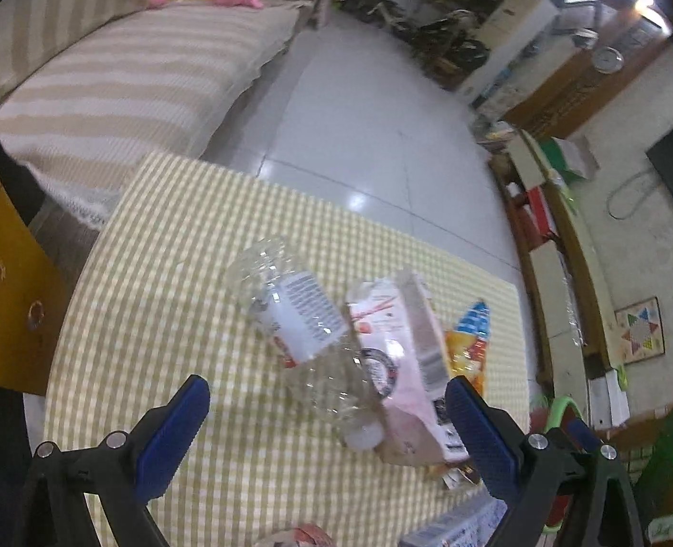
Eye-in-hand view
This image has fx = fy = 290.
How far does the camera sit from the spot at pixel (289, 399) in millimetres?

204

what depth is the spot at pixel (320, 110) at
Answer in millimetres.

1188

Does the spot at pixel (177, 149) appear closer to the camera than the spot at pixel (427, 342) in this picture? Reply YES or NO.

NO

